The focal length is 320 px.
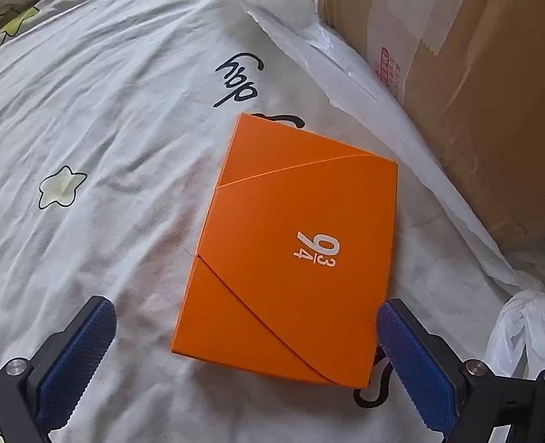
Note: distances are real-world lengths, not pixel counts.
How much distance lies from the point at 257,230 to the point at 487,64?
0.396 ft

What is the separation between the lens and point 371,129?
0.510 feet

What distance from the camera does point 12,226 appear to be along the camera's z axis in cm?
14.4

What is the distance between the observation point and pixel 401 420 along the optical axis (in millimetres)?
117

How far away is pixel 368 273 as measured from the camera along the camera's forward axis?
4.64 inches

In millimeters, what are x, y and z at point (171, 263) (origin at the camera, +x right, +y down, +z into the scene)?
(-46, 19, 138)

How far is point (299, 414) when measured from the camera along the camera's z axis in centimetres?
11.8

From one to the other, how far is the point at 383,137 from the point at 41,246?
0.633ft

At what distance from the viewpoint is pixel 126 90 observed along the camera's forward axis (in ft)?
0.598

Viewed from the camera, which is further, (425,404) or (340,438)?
(340,438)

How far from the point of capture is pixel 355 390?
123mm

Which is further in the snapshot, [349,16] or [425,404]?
[349,16]

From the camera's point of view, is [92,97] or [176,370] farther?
[92,97]

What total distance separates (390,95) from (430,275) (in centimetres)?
11.0

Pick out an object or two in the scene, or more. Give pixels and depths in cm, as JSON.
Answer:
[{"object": "white bedsheet", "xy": [102, 125], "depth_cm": 17.1}]

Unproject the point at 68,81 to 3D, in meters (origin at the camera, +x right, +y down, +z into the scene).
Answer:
(-0.156, -0.108, 0.191)

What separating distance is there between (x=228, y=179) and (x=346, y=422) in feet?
0.382

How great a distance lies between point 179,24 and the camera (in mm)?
211
